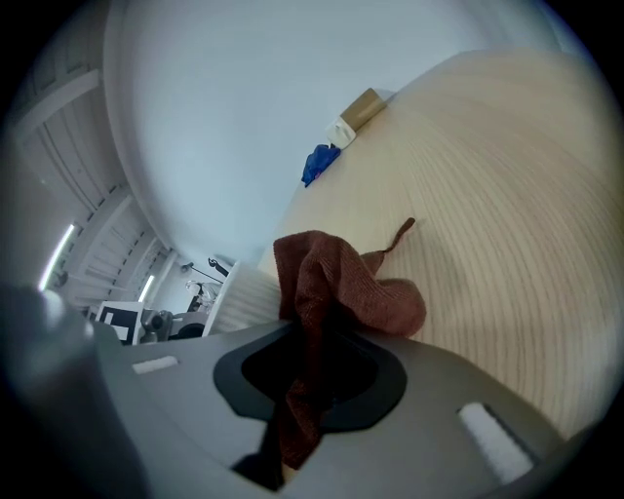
**Question:** Seen from the camera, which is farther off, the spot at (291, 143) or the cloth near (331, 284)?
**Answer:** The spot at (291, 143).

**Question:** Seen from the camera, which is farther off, the spot at (272, 138) or the spot at (226, 203)?
**Answer:** The spot at (226, 203).

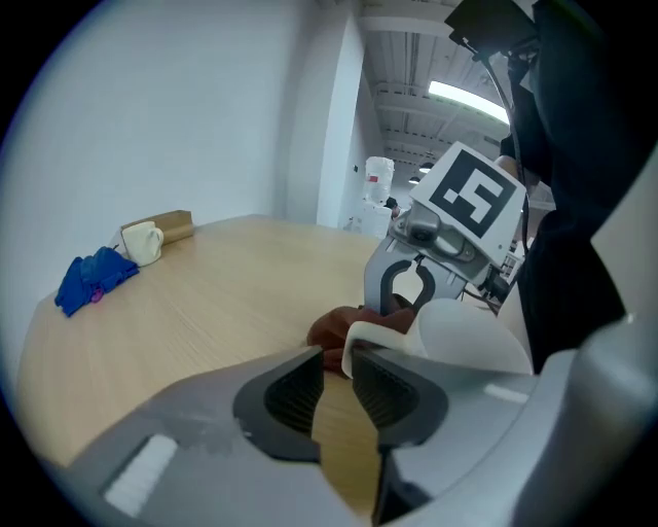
**Question:** Seen from the camera, which is farther off, the spot at (229, 324) or the spot at (252, 194)?
**Answer:** The spot at (252, 194).

**Question:** Seen from the camera, which is farther off, the spot at (319, 151) or the spot at (279, 223)?
**Answer:** The spot at (319, 151).

